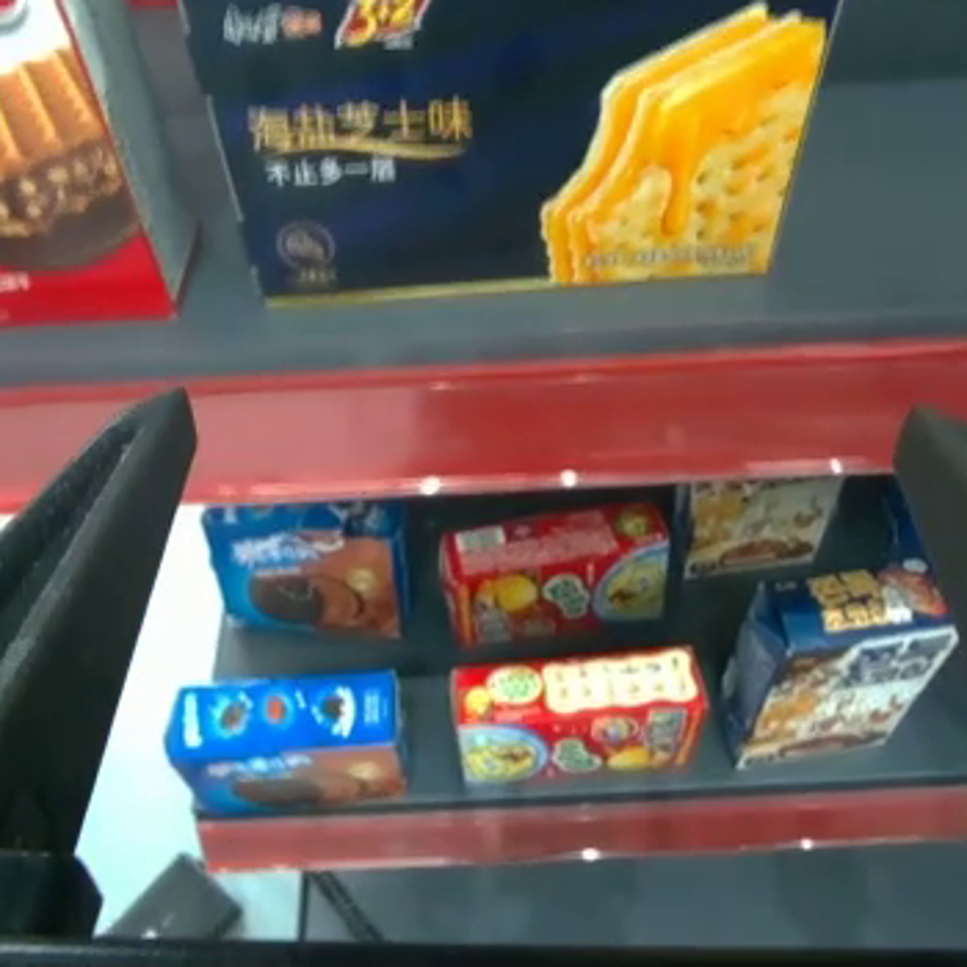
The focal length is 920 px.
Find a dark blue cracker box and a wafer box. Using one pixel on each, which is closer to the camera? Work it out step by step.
Dark blue cracker box: pixel (285, 741), depth: about 49.0 cm
Wafer box: pixel (501, 128), depth: about 22.7 cm
Compare the depths: 22.7 < 49.0
Closer: wafer box
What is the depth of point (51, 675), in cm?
8.8
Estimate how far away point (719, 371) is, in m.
0.25
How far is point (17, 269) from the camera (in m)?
0.25
